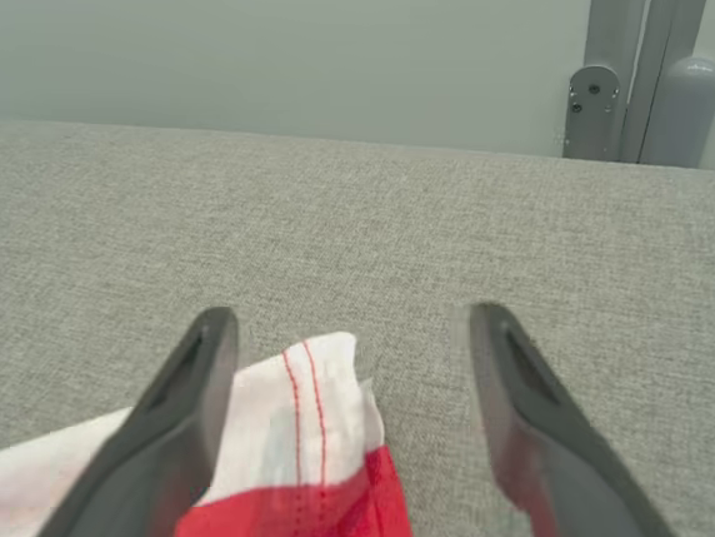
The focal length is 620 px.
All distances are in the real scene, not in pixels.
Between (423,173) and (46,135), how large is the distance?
19.7 centimetres

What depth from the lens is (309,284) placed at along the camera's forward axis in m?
0.197

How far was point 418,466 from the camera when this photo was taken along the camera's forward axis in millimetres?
150

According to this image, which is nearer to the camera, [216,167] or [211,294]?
[211,294]

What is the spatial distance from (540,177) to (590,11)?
0.896ft

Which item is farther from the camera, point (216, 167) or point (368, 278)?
point (216, 167)

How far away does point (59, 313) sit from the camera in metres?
0.203

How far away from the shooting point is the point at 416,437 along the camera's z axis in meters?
0.155

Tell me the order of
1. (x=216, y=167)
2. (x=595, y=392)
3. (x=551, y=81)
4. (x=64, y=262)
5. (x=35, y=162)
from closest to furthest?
(x=595, y=392)
(x=64, y=262)
(x=216, y=167)
(x=35, y=162)
(x=551, y=81)

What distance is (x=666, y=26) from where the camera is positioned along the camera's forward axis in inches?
17.03

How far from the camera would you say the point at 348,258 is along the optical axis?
20.4 centimetres

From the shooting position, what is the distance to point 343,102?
1.845ft

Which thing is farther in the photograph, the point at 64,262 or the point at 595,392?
the point at 64,262

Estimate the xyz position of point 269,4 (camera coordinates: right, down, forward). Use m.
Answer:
(-0.073, -0.220, 0.511)

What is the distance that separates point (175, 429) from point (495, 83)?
1.555 ft

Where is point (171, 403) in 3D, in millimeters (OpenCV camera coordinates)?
(-26, 19, 85)

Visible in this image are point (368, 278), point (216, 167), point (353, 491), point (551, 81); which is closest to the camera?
point (353, 491)

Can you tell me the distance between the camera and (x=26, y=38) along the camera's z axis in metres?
0.635

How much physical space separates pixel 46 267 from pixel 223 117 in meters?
0.434

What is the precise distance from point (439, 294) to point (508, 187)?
0.060 m

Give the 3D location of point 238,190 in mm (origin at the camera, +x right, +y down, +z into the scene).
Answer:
(-47, -31, 243)

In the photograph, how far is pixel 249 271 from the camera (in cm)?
20.5

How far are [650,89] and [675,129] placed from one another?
39mm
